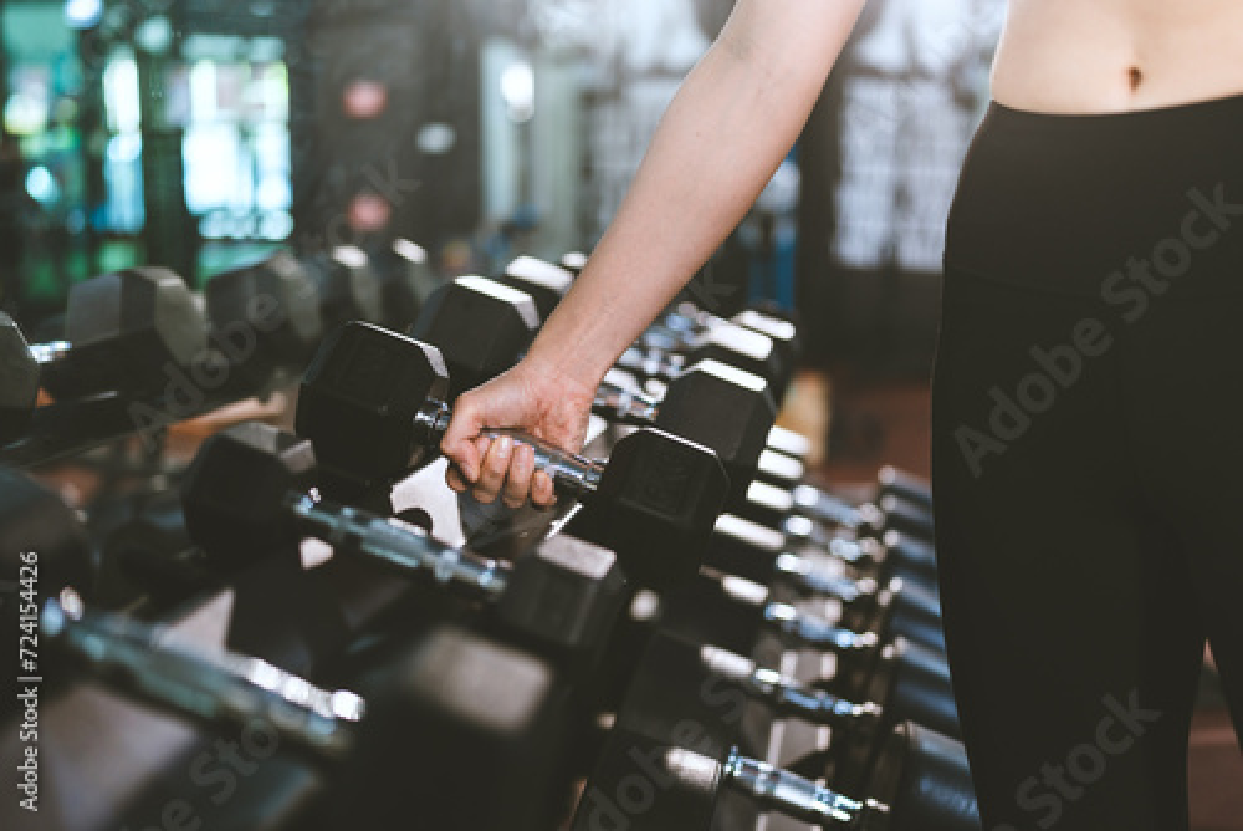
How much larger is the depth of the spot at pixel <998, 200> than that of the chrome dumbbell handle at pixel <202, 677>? The depth of the spot at pixel <998, 200> exceeds that of the chrome dumbbell handle at pixel <202, 677> by 17.6 centimeters.
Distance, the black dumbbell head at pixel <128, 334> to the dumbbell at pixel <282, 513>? Taking depth into account, the black dumbbell head at pixel <128, 334> and the dumbbell at pixel <282, 513> are 44.4 centimeters apart.
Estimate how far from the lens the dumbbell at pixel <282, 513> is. The dumbbell at pixel <282, 513> sits 94.4 centimeters from the camera.
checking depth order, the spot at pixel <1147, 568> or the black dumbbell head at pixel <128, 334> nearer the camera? Depth-wise, of the spot at pixel <1147, 568> and the black dumbbell head at pixel <128, 334>, the nearer is the spot at pixel <1147, 568>.
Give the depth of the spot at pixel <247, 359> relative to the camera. Looking through the camera, the spot at pixel <247, 359> is about 152.5 centimeters away.
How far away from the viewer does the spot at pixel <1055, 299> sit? The camera sees the spot at pixel <1055, 299> at a depth of 94.1 centimeters.
